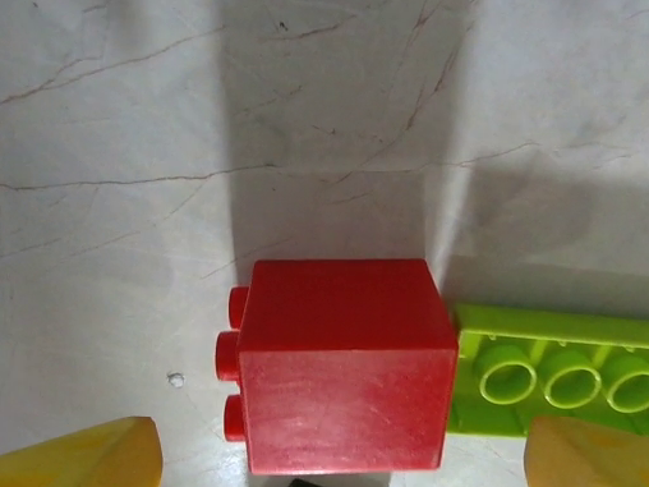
Query: How far does the camera sit from the spot at pixel (173, 331)? Round it.
Result: about 12 cm
Query: Find which of the lime-green studded brick at (588, 373) and the spot at pixel (189, 32) lies farther from the camera.
Result: the lime-green studded brick at (588, 373)
Query: Given the red square plastic brick at (345, 380) and the spot at pixel (511, 435), return the one closer to the camera.
Result: the red square plastic brick at (345, 380)
Query: i need the depth for the spot at pixel (626, 225)
Round it.
Result: about 11 cm
